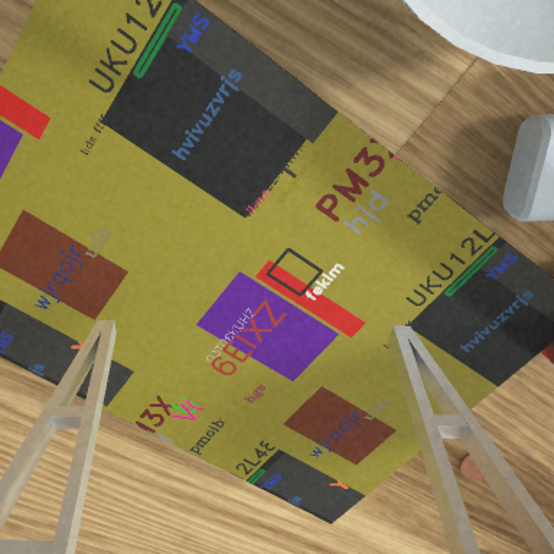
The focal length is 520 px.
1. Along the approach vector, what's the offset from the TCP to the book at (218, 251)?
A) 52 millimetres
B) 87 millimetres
A
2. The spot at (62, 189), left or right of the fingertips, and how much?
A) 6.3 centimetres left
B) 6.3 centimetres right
A
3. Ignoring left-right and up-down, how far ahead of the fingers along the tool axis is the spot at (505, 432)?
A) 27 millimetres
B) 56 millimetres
B
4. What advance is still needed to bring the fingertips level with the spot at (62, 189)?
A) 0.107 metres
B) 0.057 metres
B
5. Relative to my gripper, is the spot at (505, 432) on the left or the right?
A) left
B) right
B
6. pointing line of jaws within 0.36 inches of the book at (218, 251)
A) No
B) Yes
A
